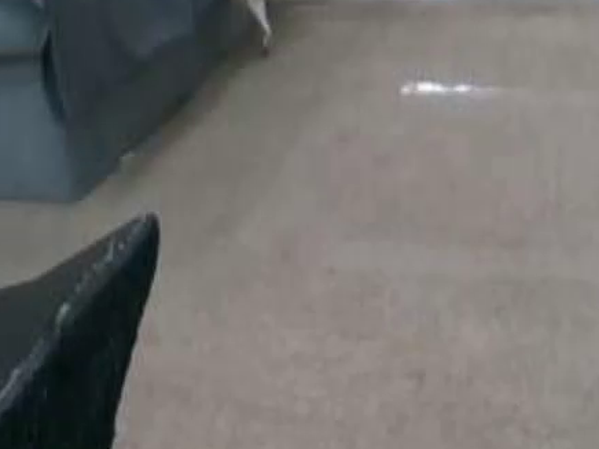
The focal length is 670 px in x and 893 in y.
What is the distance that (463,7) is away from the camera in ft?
4.556

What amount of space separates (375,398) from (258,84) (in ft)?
2.315

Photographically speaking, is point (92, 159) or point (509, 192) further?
point (92, 159)

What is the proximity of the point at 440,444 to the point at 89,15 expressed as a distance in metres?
0.623

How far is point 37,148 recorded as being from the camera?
0.911 metres

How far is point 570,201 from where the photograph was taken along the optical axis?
0.793 m

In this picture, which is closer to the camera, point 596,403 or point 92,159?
point 596,403

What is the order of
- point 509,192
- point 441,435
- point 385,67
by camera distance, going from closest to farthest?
1. point 441,435
2. point 509,192
3. point 385,67

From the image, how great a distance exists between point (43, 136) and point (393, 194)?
456mm

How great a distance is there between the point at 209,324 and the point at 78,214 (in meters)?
0.310

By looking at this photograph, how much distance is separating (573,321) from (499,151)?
1.056 ft

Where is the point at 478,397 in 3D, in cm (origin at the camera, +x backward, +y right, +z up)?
(-55.5, 15.3, -11.0)

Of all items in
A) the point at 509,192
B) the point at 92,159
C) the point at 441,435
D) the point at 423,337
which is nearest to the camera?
the point at 441,435

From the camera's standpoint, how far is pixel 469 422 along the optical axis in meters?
0.535

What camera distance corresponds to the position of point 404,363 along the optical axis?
23.67 inches

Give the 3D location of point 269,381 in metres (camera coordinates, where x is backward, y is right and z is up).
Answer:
(-0.602, -0.024, -0.105)

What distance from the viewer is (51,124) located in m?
0.887

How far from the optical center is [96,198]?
93.1 cm

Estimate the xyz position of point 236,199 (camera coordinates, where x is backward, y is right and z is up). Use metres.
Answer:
(-0.880, -0.077, 0.023)

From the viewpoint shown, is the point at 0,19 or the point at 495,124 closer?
the point at 0,19

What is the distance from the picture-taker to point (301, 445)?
21.20 inches

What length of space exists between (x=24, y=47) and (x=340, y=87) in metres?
0.500

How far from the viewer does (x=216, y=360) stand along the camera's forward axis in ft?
2.069
